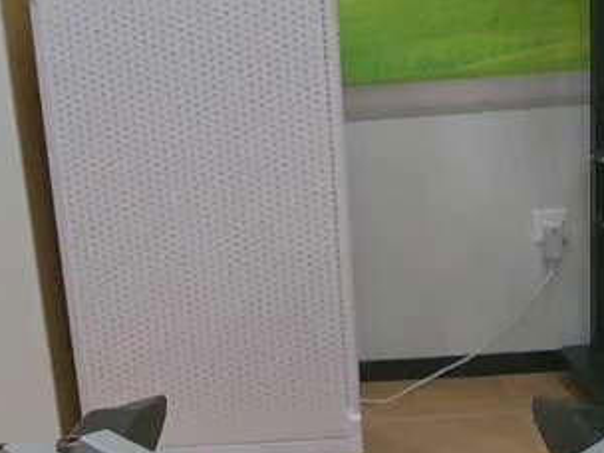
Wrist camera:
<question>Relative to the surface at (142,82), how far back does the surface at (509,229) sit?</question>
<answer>about 1.8 feet</answer>
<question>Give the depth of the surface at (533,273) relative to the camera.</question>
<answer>about 6.6 feet</answer>
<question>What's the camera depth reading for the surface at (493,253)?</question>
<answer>about 6.6 feet</answer>
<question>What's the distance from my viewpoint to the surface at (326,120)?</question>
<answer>about 4.7 feet</answer>
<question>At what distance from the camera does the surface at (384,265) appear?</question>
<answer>about 6.6 feet</answer>
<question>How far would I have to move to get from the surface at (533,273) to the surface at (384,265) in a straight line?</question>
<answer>about 1.3 feet</answer>
